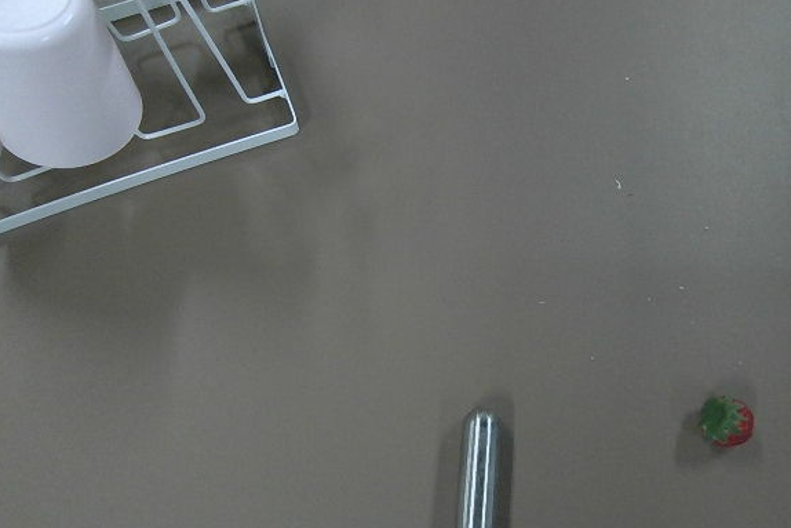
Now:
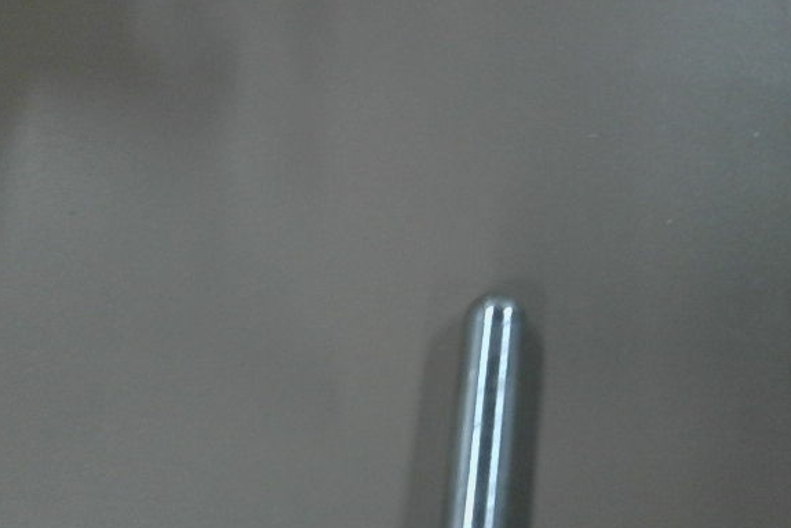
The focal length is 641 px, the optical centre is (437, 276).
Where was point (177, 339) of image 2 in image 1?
[286, 440]
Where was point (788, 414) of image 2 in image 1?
[670, 483]
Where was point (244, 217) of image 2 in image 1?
[325, 361]
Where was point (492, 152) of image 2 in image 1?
[479, 315]
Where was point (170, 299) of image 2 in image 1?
[281, 415]
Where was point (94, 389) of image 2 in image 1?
[236, 472]
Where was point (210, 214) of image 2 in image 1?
[304, 360]
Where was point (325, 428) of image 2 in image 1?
[378, 495]
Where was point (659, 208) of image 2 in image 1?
[586, 350]
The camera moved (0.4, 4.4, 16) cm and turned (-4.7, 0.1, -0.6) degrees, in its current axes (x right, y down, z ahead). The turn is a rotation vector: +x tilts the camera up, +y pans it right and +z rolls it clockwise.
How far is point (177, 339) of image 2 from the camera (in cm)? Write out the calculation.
Same point in image 1: (286, 440)
Lens distortion: small
Corrected for the turn = (286, 440) rotated by (4.7, -0.1, 0.6) degrees = (286, 384)
Shift in x = 286 - 177 = 109 px
Pixels from centre = 286 - 437 = -151 px
Depth = (focal length * move right - pixels from centre * move ahead) / shift = (641 * 0.4 - (-151) * 16) / 109 = (256.4 - (-2416)) / 109 = 2672.4 / 109 = 24.5 cm
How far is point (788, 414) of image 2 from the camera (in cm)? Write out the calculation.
Same point in image 1: (670, 483)
Lens distortion: small
Corrected for the turn = (670, 483) rotated by (4.7, -0.1, 0.6) degrees = (662, 429)
Shift in x = 662 - 788 = -126 px
Pixels from centre = 662 - 437 = 225 px
Depth = (focal length * move right - pixels from centre * move ahead) / shift = (641 * 0.4 - 225 * 16) / (-126) = (256.4 - 3600) / (-126) = -3343.6 / (-126) = 26.5 cm
